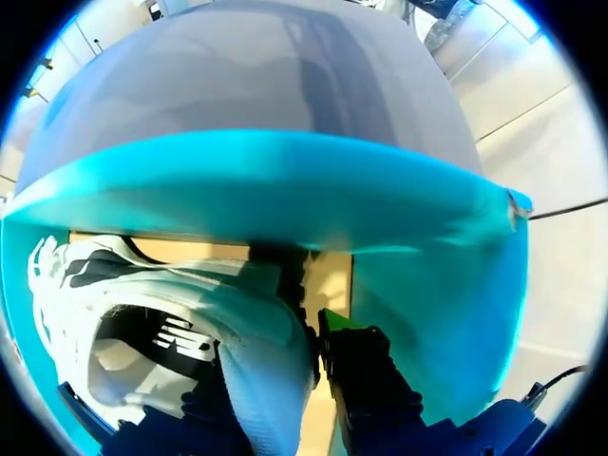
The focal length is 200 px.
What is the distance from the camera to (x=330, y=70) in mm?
192

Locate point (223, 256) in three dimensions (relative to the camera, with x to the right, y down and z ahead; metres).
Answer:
(-0.062, 0.019, 0.151)

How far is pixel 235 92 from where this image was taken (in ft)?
0.571

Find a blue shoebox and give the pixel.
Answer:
[285, 190]

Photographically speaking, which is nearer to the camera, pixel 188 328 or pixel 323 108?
pixel 188 328

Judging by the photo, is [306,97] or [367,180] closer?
[367,180]

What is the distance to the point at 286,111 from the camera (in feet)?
0.579

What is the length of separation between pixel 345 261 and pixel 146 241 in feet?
0.588

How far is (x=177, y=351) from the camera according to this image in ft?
0.307

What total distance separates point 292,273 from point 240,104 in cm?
17.7

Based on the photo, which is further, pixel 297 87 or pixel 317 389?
pixel 297 87

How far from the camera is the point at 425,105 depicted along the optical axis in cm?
20.3

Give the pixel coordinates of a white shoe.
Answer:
(170,305)

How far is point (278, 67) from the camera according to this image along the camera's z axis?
184 millimetres

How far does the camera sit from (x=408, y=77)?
0.210 meters

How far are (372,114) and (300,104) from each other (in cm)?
8.1

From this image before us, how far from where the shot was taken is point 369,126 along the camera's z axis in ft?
0.605

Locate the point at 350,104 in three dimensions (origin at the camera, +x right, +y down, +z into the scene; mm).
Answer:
(53, -143, 186)

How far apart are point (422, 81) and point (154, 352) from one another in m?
0.458
